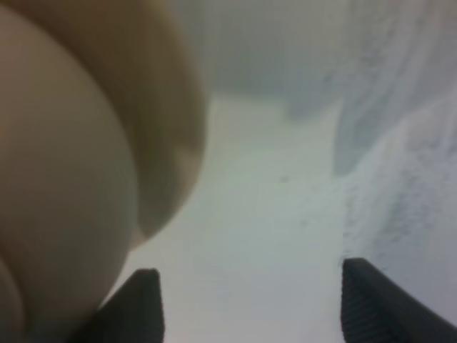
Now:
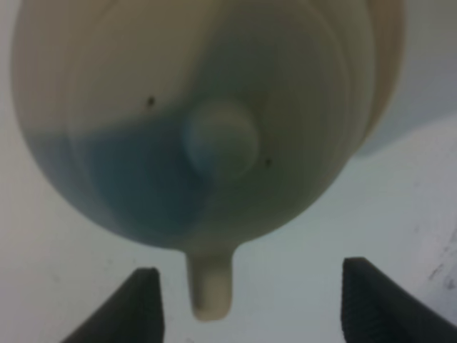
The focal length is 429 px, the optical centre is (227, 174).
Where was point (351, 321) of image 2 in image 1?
on the gripper
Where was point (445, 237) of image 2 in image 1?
[343, 229]
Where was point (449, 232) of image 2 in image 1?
[345, 223]
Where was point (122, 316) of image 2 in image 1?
on the gripper
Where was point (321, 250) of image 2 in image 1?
[209, 272]
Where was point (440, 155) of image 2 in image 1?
[306, 148]
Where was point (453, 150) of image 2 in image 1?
[318, 139]
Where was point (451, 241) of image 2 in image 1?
[351, 232]
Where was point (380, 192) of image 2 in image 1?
[252, 201]
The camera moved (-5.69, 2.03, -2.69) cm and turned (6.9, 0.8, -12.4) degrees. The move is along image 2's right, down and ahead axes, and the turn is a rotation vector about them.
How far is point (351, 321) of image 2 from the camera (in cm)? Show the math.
In image 1: it moves with the camera, so can't triangulate
Depth ≈ 9.1 cm
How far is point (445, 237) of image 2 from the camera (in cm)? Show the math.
In image 1: (343, 229)
Lens distortion: small
With the camera's turn undone = (343, 229) rotated by (-6.9, -0.8, 12.4) degrees = (319, 306)
Parallax in x = 319 − 445 = -126 px
Pixels from centre = 319 − 227 = 92 px
Depth = (focal length × move right − pixels from centre × move ahead) / parallax = (429 × (-5.69) − 92 × (-2.69)) / (-126) = (-2441.01 − (-247.48)) / (-126) = -2193.53 / (-126) = 17.4 cm
